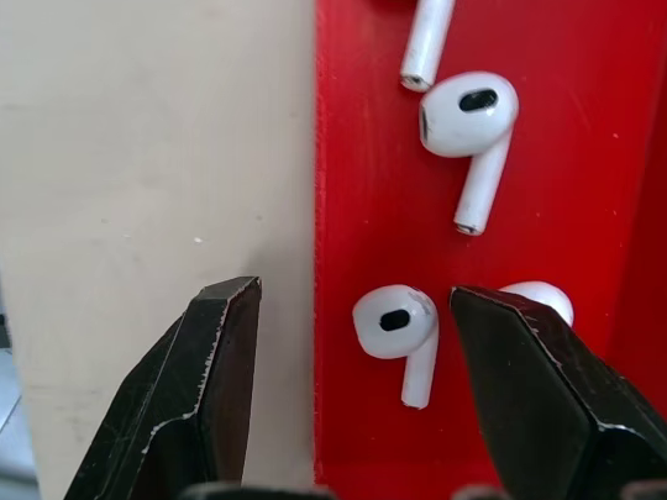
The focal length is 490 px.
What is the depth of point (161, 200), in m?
0.102
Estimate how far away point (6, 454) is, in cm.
78.1
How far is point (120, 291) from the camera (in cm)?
10.7
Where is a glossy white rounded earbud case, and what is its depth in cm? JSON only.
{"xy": [395, 319], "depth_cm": 10.0}
